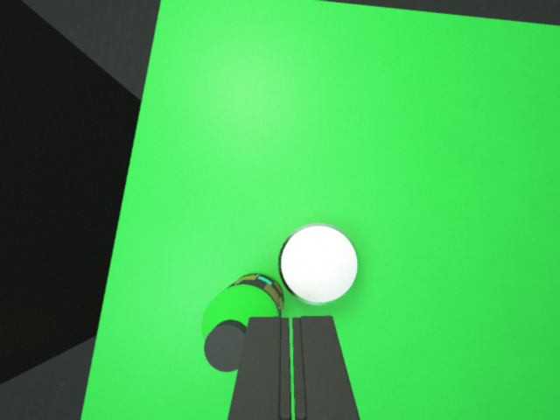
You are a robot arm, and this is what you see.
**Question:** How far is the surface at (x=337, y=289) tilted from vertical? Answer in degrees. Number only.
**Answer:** 90

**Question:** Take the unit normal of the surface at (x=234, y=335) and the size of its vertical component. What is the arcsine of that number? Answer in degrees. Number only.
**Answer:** 90

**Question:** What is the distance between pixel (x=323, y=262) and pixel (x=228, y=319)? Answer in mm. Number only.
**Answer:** 130

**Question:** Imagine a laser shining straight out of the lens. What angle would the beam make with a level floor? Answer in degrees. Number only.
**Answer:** 85

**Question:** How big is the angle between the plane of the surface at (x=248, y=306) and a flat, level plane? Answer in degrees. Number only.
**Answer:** 59

